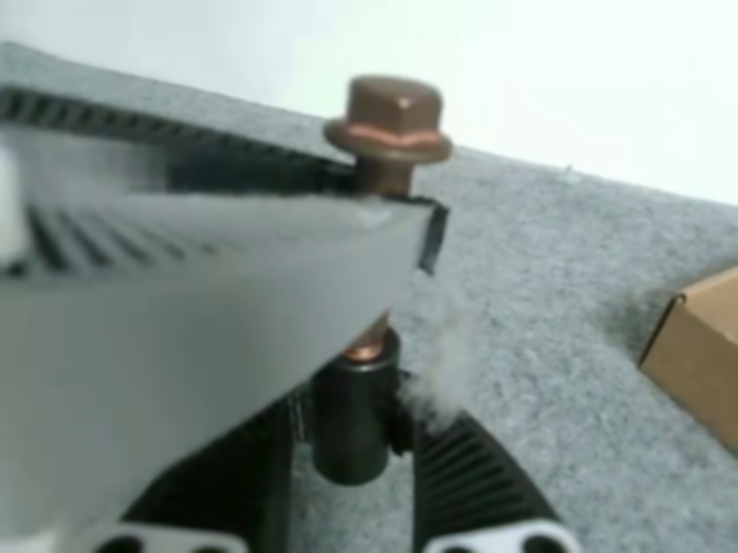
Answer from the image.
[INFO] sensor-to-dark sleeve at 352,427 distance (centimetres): 10.5
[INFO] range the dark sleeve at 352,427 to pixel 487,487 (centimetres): 3.0
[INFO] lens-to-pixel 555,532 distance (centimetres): 7.5
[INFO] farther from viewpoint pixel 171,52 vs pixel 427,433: pixel 171,52
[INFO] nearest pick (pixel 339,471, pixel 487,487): pixel 487,487
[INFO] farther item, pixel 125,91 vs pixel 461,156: pixel 125,91
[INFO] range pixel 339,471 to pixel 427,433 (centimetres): 2.6
